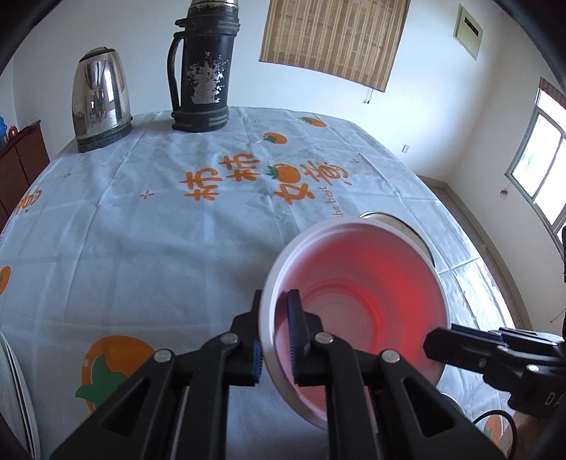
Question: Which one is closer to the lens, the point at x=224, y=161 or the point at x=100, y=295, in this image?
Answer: point at x=100, y=295

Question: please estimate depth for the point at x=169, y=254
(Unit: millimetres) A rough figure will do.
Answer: 201

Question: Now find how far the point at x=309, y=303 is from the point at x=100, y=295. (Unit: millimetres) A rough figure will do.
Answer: 195

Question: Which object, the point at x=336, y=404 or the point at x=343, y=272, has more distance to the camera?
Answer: point at x=343, y=272

